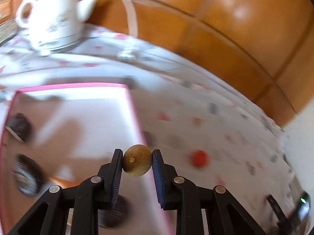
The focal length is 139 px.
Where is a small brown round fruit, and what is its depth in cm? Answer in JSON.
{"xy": [137, 160], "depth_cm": 10.6}
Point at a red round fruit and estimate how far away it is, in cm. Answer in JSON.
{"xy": [199, 158], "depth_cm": 20.1}
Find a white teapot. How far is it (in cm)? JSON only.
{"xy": [56, 19], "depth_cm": 20.8}
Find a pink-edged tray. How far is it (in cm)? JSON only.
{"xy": [107, 123], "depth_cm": 20.3}
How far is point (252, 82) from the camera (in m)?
0.367
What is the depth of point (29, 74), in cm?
20.3
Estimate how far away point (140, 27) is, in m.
0.340
